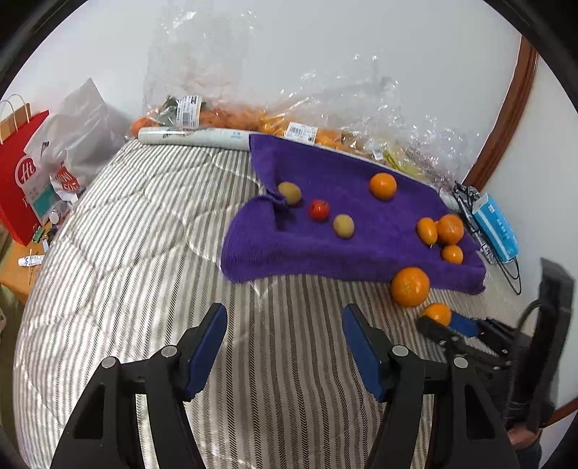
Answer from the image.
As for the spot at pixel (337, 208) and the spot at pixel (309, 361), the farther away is the spot at pixel (337, 208).
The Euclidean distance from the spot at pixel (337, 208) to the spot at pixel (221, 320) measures 9 inches.
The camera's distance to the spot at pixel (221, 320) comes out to 4 inches.
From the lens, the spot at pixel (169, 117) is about 10 inches away.
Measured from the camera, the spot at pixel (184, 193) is 9 inches away.
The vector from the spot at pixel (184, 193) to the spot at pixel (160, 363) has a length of 9 inches.
